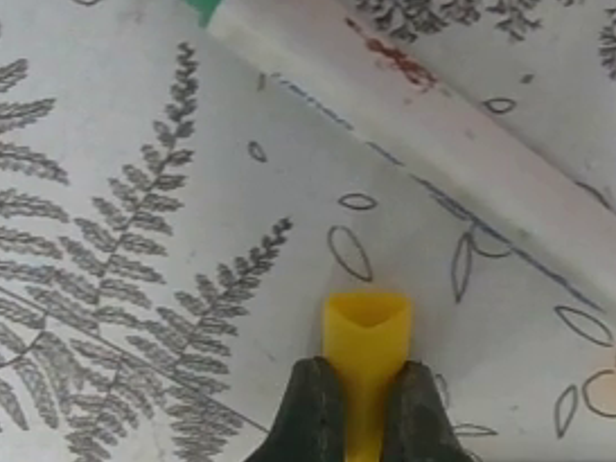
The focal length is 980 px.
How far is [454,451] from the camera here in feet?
0.335

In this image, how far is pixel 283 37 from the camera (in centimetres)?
12.1

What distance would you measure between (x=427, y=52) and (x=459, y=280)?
0.034 m

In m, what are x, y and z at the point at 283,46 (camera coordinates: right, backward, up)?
(-0.003, -0.121, 0.023)

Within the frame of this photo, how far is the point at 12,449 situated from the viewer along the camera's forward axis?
0.537 ft

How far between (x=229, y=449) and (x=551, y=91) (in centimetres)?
7.6

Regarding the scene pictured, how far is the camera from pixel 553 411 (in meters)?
0.151

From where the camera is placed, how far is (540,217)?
0.420 ft

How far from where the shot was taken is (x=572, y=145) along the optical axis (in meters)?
0.135

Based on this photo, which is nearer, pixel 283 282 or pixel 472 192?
pixel 472 192

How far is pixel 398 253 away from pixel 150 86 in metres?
0.042

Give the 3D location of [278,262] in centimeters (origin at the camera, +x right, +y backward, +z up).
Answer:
(-0.4, -14.6, -0.5)

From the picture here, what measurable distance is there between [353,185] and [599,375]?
4.8cm

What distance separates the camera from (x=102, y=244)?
14.8 cm

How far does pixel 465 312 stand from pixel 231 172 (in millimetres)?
41

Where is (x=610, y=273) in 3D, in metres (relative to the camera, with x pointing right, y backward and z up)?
(0.041, -0.130, -0.006)

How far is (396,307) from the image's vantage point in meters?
0.143

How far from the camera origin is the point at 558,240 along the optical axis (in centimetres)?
12.9

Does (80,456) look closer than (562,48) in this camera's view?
No

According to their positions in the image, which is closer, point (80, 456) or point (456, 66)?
point (456, 66)

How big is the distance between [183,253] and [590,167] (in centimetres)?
6.0
